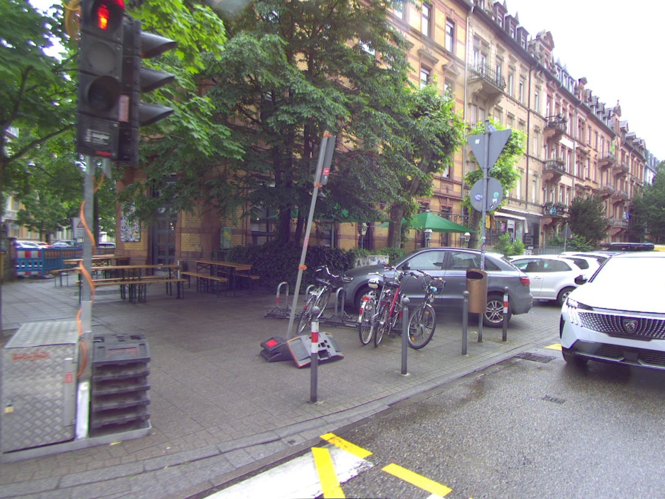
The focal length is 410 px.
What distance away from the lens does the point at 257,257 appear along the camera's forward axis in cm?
1199

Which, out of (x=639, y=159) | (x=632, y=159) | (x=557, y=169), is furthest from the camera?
(x=639, y=159)

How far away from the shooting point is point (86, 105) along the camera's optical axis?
305 centimetres

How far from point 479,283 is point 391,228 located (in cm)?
947

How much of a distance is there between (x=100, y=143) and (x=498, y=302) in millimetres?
6403

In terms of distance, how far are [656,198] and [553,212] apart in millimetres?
30390

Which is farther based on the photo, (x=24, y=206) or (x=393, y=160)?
(x=24, y=206)

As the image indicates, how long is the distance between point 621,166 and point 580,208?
24665 mm

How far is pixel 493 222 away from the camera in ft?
106

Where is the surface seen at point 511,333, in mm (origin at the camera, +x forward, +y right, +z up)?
(7643, 3394, -1534)

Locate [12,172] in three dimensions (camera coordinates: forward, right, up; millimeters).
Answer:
(17616, -13455, 3113)

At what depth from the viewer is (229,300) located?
31.9 ft

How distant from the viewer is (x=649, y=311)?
4664mm

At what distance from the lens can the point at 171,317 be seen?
7502 millimetres

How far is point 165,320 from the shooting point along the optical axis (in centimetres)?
731

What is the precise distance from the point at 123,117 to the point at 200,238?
438 inches

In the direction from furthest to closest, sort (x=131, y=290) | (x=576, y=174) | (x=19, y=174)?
1. (x=576, y=174)
2. (x=19, y=174)
3. (x=131, y=290)

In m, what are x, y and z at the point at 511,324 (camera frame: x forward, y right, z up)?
(8.64, 3.82, -1.53)

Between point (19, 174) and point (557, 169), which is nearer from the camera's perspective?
point (19, 174)

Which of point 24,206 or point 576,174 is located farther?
point 24,206

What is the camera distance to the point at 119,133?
3317 mm

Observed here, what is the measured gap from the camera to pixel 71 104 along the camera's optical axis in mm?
2988

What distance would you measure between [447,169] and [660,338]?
2120 cm
